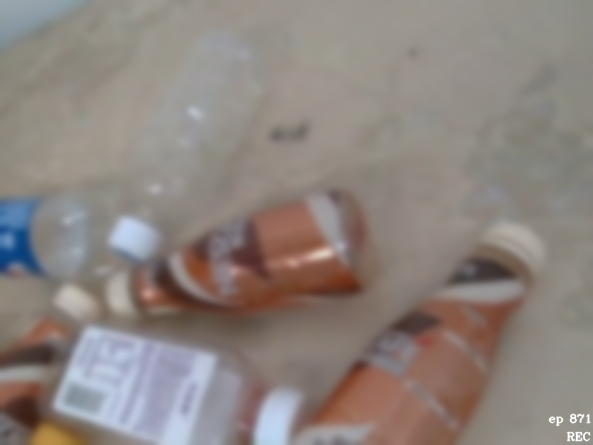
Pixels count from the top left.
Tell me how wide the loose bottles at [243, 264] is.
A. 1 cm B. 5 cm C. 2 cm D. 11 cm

B

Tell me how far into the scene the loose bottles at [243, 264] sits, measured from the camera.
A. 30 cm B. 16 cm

A

